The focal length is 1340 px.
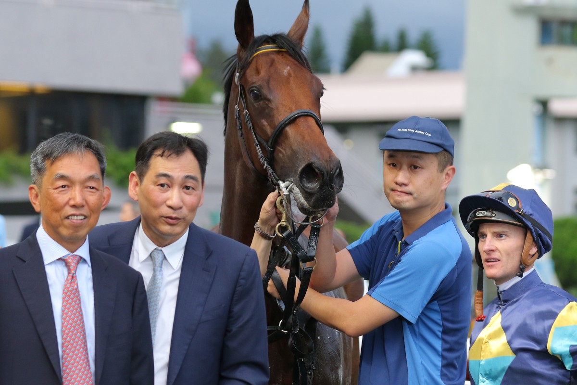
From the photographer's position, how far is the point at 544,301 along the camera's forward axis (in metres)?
4.84

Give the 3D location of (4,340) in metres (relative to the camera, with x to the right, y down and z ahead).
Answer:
(-0.83, 0.43, 3.89)

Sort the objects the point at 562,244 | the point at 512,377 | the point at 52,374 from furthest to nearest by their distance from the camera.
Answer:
the point at 562,244
the point at 512,377
the point at 52,374

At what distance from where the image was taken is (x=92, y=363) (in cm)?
410

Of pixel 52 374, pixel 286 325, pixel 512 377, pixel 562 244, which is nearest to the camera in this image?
pixel 52 374

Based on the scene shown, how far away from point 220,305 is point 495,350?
1.11 m

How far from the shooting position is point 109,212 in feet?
101

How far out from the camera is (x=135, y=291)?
170 inches

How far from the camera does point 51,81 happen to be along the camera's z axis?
104 feet

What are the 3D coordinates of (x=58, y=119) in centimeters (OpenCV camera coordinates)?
(-562, -178, 3262)

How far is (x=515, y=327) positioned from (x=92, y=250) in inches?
61.7

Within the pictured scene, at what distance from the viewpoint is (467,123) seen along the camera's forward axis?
32.0 m

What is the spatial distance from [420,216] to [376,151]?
50509 millimetres

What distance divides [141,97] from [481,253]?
1193 inches

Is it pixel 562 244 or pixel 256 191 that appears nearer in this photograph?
pixel 256 191

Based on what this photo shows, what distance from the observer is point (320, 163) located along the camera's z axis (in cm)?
516

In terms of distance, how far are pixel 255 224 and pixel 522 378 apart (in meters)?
1.42

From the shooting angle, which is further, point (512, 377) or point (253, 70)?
point (253, 70)

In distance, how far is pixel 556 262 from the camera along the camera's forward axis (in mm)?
38281

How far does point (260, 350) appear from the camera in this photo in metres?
4.45

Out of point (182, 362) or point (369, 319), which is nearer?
point (182, 362)

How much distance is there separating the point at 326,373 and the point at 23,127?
26.9m

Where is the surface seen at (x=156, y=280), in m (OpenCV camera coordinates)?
(-0.45, 0.30, 4.53)
